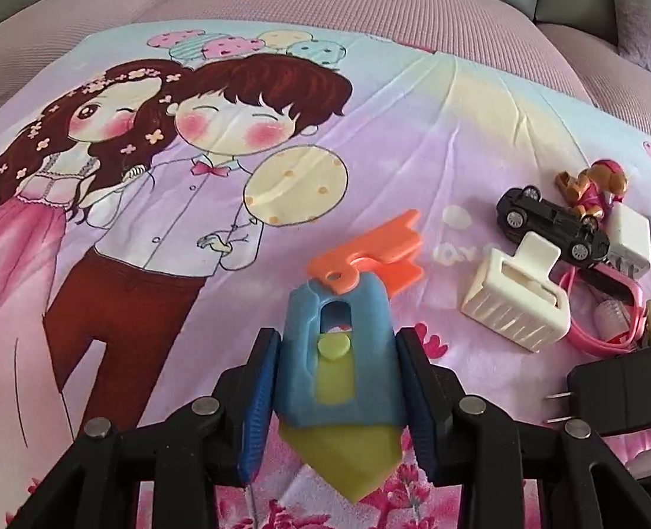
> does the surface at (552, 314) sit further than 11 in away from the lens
No.
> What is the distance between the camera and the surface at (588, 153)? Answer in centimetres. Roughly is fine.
That's 26 cm.
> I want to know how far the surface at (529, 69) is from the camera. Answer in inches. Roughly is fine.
15 in, roughly.
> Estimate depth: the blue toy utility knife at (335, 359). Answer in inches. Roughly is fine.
Close to 4 in.
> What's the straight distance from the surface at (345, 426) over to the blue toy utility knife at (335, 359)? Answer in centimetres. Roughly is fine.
Around 2 cm.
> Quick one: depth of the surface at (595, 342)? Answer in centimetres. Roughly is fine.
It's 15 cm away.
